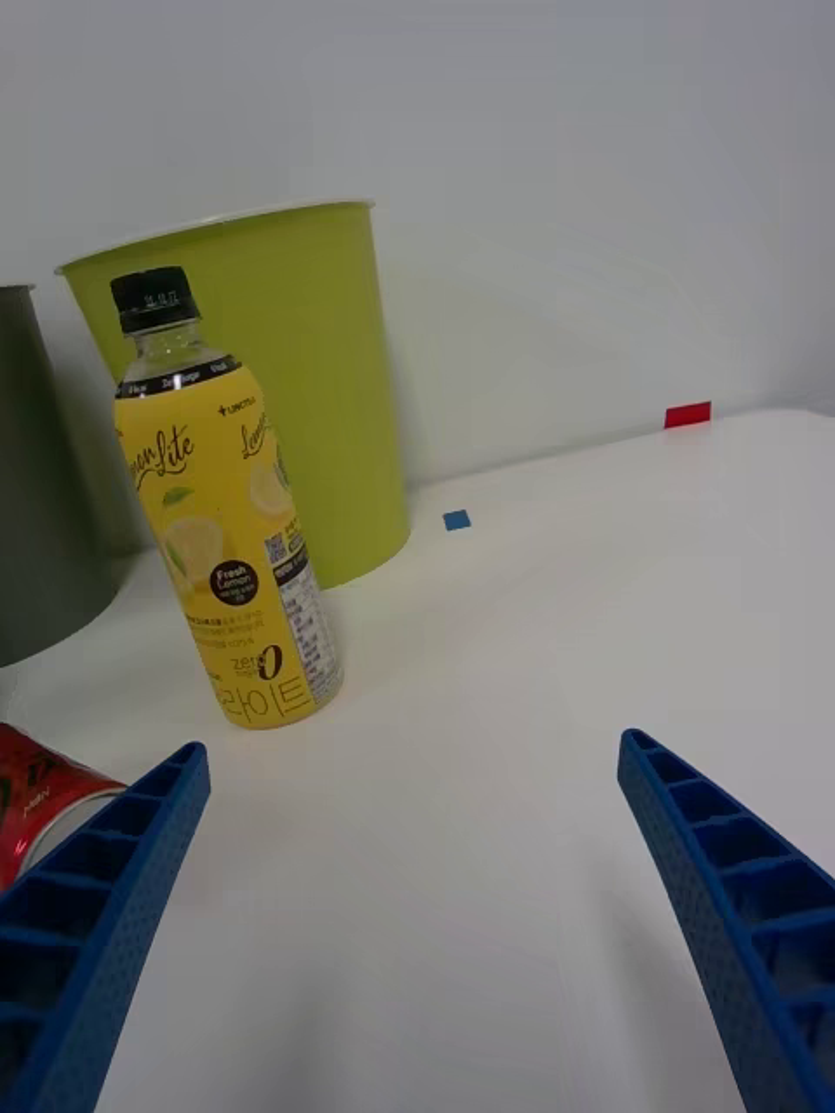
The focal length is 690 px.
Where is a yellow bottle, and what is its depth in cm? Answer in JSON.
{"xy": [233, 524], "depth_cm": 28.5}
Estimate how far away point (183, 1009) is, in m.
0.206
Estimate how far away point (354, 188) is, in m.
0.522
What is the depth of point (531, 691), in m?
0.315
